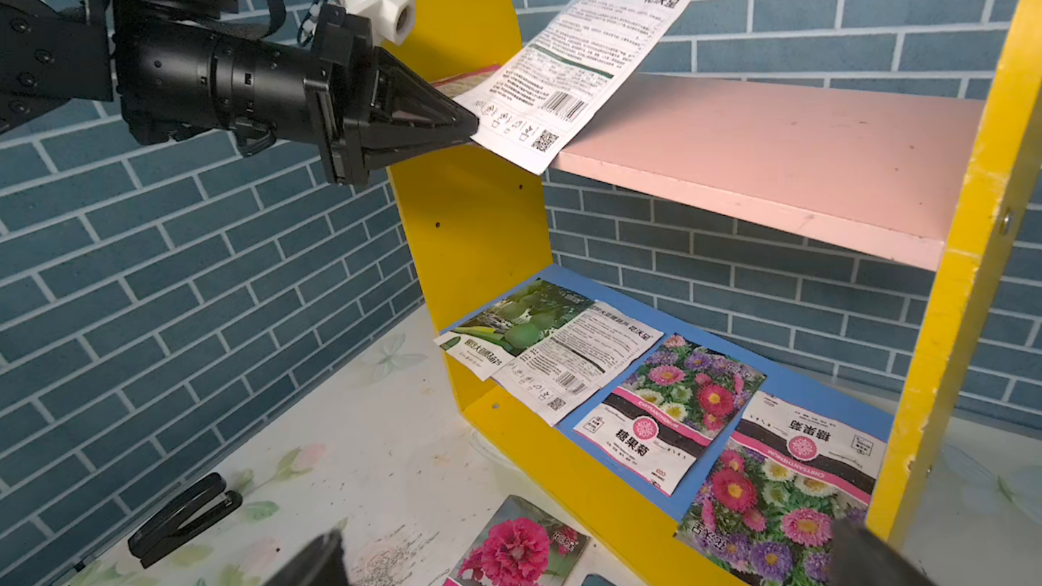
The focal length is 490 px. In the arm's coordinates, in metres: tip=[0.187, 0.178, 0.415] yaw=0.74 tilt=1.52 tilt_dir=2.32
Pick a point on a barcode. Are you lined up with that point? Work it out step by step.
Barcode: at (562, 105)
Where the gripper would land if lowered straight down: below the picture
Error right in the picture ≈ -0.012 m
Error up in the picture ≈ 0.307 m
Picture right, in the arm's axes = (cos(yaw), sin(yaw)) = (cos(0.74), sin(0.74)) = (0.738, 0.674)
Picture up, in the arm's axes = (-sin(yaw), cos(yaw)) = (-0.674, 0.738)
Move = error right × picture right + error up × picture up = -0.012 × (0.738, 0.674) + 0.307 × (-0.674, 0.738) = (-0.216, 0.218) m
Target = tip + move = (0.187, 0.178) + (-0.216, 0.218) = (-0.029, 0.396) m
Length of the move = √((-0.216)² + 0.218²) = 0.307 m
Lined up (within 0.02 m)? 0.307 ≥ 0.02, so no
